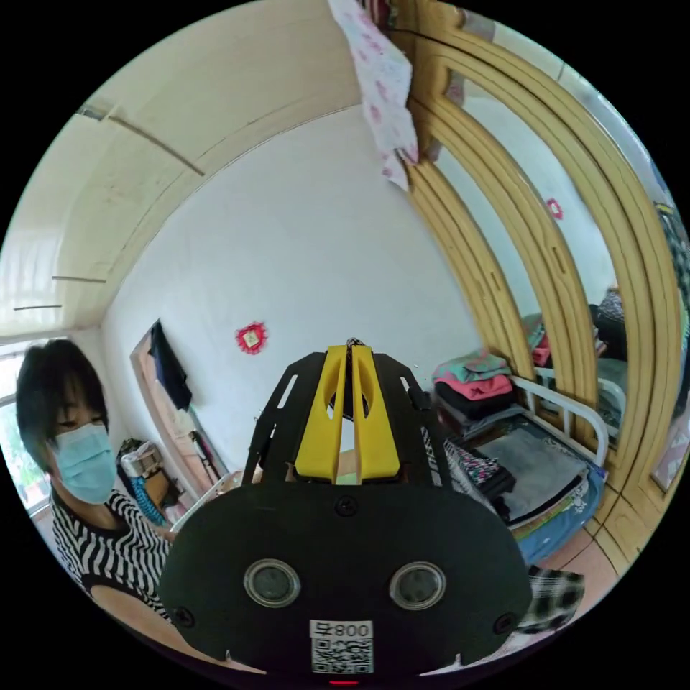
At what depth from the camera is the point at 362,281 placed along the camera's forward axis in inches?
64.68

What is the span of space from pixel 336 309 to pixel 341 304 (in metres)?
0.064

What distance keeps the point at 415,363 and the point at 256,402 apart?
4.855 feet

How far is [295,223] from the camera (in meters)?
1.611

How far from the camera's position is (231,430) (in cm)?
181.6

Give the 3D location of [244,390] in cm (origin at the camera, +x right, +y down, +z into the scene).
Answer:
(-99.1, 37.3, 175.5)

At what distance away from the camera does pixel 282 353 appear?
169.2cm

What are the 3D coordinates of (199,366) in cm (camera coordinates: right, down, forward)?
(-158.4, 15.9, 181.3)

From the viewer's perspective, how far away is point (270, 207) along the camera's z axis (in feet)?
5.255

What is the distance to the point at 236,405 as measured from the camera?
70.08 inches

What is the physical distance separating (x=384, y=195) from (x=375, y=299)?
1035mm

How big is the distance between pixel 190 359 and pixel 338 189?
2.322 metres

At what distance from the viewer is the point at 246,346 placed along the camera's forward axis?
1.721m

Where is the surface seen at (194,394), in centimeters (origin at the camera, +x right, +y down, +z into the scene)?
(-173.1, 48.3, 186.2)

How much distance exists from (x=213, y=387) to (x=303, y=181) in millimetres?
2264

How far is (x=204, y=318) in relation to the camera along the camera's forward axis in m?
1.751

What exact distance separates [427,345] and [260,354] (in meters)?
1.465

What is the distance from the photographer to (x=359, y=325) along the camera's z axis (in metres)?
1.671
